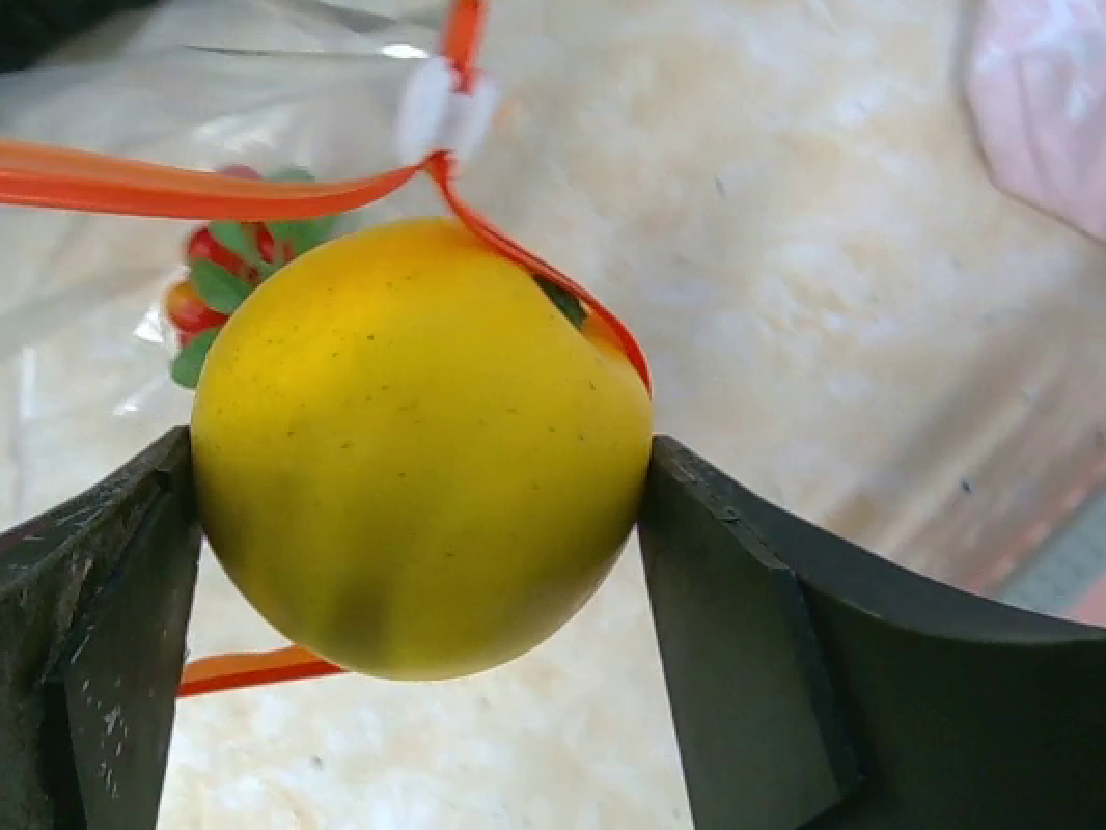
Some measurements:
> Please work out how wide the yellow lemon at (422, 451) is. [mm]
69
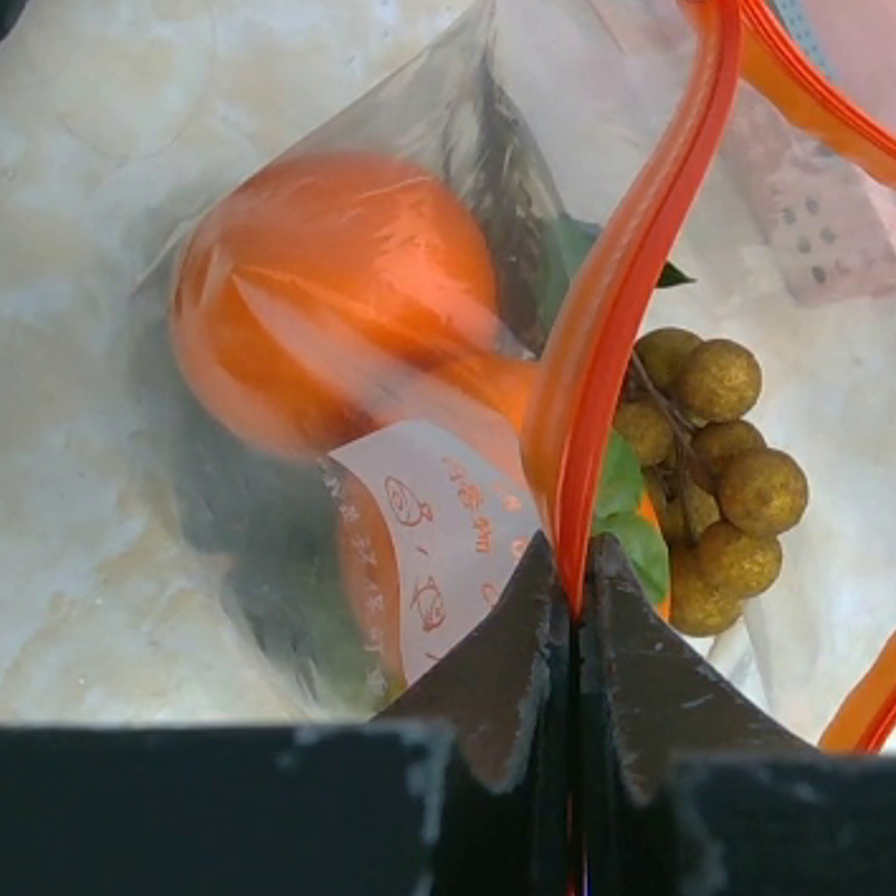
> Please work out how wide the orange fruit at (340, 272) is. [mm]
71
